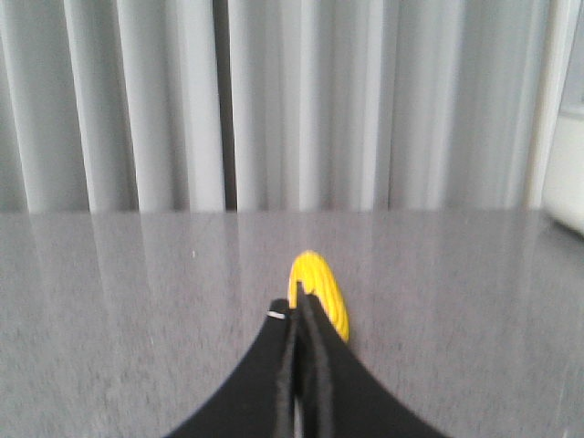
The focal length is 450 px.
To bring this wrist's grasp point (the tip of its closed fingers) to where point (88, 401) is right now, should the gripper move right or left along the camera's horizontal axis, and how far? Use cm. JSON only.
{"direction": "left", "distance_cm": 15.0}

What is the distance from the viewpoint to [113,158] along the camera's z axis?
804mm

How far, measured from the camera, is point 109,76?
2.525 ft

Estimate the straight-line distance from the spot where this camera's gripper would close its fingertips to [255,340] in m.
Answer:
0.028

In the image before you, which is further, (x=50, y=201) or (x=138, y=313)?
(x=50, y=201)

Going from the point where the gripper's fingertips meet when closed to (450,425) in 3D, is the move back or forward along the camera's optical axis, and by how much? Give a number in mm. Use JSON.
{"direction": "forward", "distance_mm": 190}

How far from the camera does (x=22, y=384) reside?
352 millimetres

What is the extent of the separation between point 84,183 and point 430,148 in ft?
2.035

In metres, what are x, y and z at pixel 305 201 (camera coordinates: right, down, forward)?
(0.028, -0.013, 0.782)

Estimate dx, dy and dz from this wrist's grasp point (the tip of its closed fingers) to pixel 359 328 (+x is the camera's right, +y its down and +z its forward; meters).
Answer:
(0.064, 0.081, 0.307)

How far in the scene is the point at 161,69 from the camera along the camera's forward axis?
76.8 cm

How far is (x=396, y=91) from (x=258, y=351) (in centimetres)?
73.1

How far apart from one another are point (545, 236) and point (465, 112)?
0.784 feet

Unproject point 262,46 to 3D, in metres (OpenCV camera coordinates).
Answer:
(-0.044, -0.263, 0.734)

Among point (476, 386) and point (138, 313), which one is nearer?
point (476, 386)

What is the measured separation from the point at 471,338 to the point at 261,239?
336 millimetres

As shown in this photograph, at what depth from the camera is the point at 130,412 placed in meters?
0.322

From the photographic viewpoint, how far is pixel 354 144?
0.770 m

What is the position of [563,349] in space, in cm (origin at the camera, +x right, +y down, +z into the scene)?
(23.5, 12.0, 38.8)

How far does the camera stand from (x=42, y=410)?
32.5 cm

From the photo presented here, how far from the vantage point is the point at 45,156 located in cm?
79.0

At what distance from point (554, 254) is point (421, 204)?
24.9 cm

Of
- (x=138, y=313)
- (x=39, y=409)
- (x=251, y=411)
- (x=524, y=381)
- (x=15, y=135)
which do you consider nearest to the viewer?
(x=251, y=411)

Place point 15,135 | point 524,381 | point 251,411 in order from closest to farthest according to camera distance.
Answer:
point 251,411
point 524,381
point 15,135

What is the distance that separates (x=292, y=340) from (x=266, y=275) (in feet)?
1.483

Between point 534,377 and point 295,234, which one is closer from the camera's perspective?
point 534,377

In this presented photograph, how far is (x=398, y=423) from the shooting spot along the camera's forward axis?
6.3 centimetres
